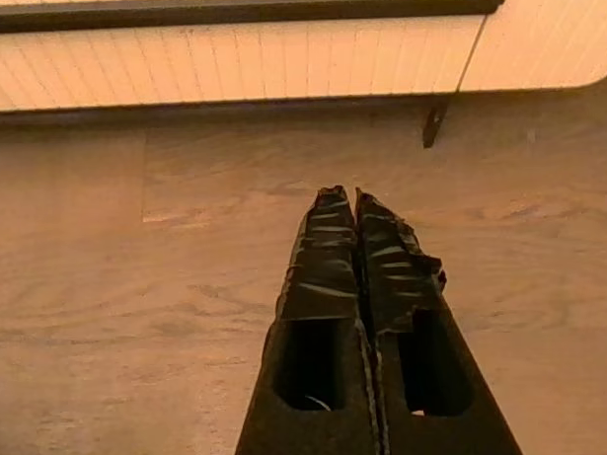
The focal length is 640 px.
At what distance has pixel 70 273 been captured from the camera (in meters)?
0.711

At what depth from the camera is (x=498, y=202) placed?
73.1 centimetres

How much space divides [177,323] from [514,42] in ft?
1.442

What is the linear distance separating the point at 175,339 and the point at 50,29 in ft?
1.097

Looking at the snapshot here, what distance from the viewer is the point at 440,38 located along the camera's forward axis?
0.571m

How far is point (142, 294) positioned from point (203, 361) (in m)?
0.104

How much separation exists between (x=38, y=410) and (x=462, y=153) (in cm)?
55.2

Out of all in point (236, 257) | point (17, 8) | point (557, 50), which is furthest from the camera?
point (236, 257)

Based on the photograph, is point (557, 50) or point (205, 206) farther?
point (205, 206)

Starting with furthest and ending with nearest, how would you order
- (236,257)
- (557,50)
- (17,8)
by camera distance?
(236,257), (557,50), (17,8)

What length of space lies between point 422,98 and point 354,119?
0.399 feet

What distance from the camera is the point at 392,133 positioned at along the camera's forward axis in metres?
0.769

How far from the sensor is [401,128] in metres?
0.771

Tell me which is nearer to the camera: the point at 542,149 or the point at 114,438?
the point at 114,438

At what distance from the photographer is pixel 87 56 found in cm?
57.5

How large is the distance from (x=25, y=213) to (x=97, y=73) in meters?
0.232

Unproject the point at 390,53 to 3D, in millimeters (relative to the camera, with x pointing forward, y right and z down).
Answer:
(590, 79, -159)

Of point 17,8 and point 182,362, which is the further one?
point 182,362

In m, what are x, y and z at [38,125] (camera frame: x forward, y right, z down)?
(0.781, -0.327, -0.125)

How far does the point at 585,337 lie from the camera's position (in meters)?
0.669

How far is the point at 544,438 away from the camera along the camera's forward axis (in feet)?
2.068

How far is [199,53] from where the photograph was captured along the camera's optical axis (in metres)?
0.580

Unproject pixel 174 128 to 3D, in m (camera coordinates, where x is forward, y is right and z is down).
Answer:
(0.781, -0.159, -0.120)
